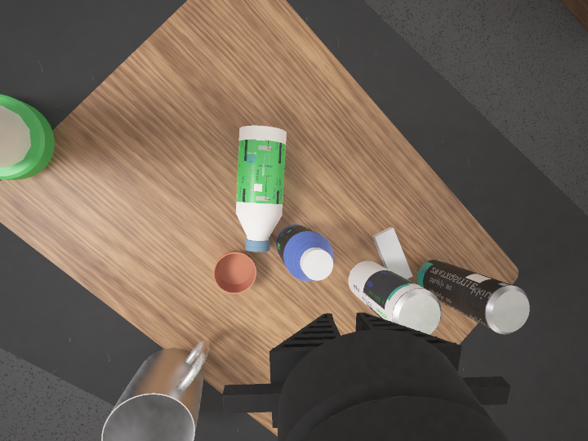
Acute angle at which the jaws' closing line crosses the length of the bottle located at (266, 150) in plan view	86°
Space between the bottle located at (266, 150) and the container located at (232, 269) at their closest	0.6 centimetres
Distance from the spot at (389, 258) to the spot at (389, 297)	12.0 centimetres
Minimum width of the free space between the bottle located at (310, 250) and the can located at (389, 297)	5.9 centimetres
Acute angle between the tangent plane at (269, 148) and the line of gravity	76°
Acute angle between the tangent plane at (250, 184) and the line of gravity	62°
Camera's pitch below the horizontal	79°
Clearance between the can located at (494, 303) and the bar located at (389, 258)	1.0 centimetres
